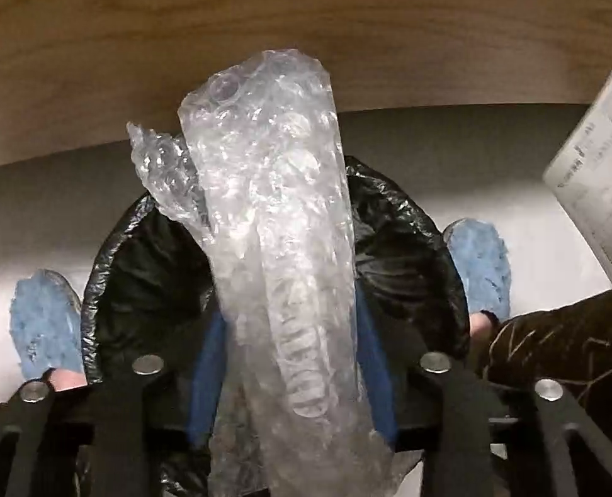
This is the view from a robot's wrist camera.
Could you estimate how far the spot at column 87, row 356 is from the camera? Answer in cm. 23.4cm
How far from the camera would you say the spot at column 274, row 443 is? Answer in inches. 4.2in
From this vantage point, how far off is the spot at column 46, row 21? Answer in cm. 11.6cm
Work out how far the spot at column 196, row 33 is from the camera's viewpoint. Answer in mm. 157mm
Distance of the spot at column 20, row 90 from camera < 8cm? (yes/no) no
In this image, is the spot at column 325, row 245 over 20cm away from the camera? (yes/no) no
